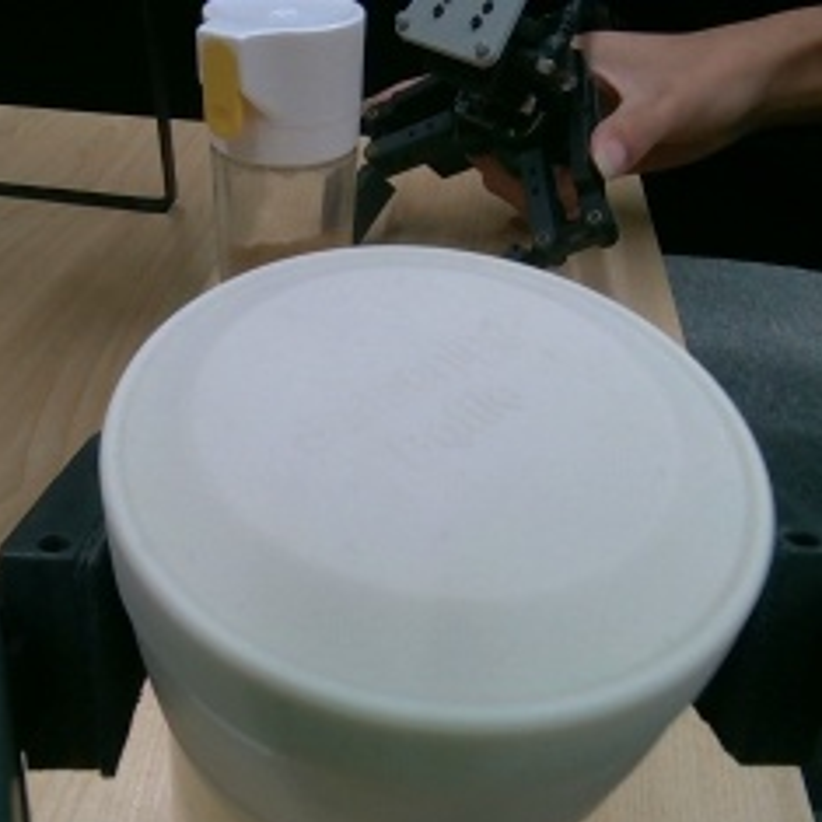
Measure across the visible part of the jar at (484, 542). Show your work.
True size ≈ 5.9 cm
Edges: (113, 542), (774, 542)
Size in the image = 774 - 113 = 661 px
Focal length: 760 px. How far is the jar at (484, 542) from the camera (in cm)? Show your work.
Depth = focal length · true size / size in the image = 760 · 5.9 / 661 = 6.8 cm
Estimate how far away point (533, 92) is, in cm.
29.9
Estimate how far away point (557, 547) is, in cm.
6.6
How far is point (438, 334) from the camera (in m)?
0.086
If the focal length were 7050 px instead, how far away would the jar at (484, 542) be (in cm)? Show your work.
Depth = focal length · true size / size in the image = 7050 · 5.9 / 661 = 62.9 cm
